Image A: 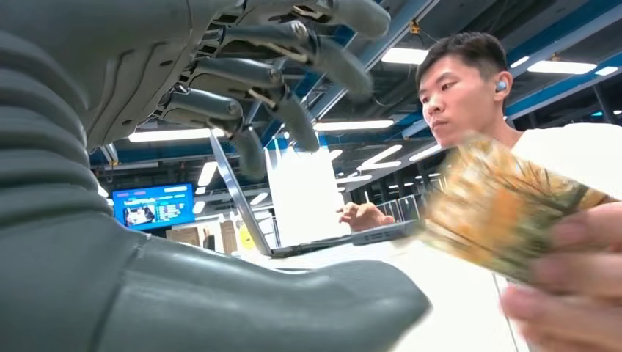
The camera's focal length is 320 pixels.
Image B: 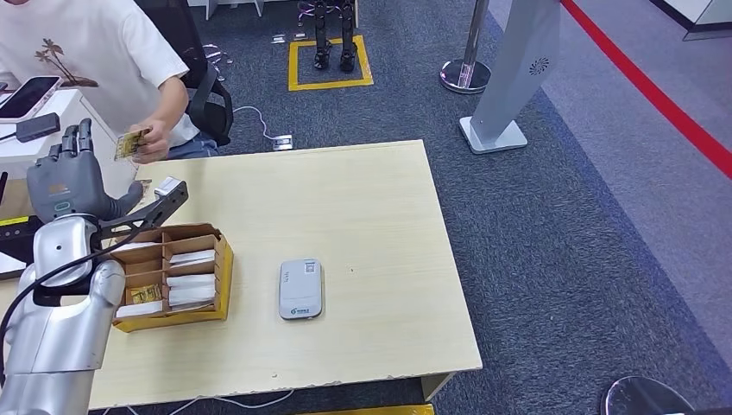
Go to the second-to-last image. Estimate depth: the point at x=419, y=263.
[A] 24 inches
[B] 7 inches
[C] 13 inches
[C]
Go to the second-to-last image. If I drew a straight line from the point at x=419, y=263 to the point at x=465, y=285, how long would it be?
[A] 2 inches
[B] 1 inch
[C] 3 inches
[C]
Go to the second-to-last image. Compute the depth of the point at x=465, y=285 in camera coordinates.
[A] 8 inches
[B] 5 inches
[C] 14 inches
[C]
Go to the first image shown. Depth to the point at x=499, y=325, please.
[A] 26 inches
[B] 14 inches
[B]
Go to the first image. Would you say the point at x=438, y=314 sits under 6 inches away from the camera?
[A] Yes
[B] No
[B]
